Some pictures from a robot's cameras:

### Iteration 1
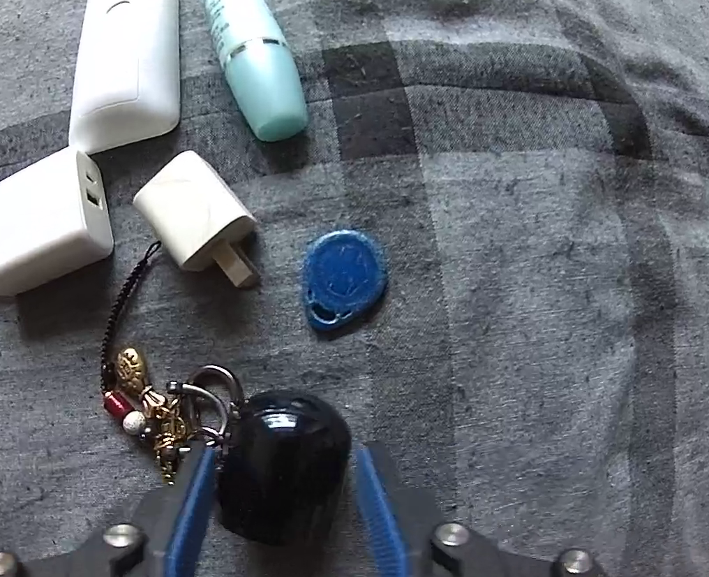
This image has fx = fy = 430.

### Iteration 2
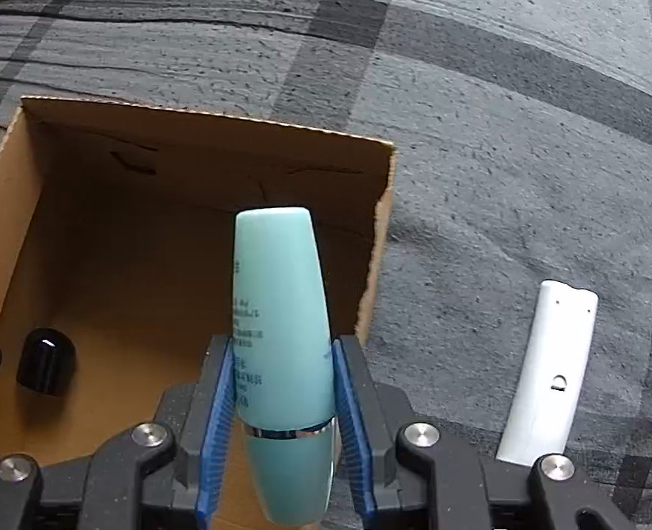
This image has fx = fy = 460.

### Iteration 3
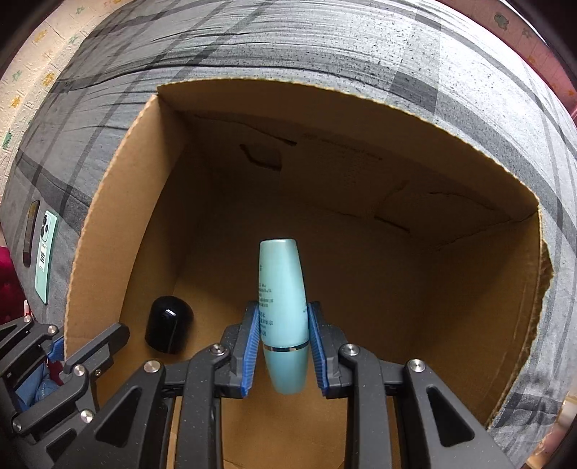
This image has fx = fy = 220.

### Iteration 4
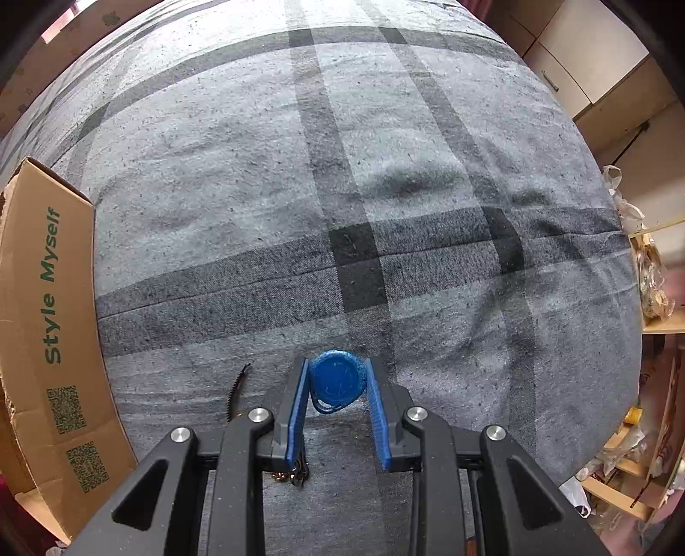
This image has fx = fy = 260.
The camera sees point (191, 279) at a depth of 16 centimetres.
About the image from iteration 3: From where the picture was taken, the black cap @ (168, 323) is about 14 centimetres away.
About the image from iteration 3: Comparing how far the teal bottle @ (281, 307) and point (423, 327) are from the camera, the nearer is the teal bottle @ (281, 307).
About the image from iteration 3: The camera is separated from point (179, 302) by 16 centimetres.
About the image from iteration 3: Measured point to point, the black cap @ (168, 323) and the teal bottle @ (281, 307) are 10 centimetres apart.
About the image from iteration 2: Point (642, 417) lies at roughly 26 centimetres from the camera.
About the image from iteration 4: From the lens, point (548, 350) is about 16 centimetres away.
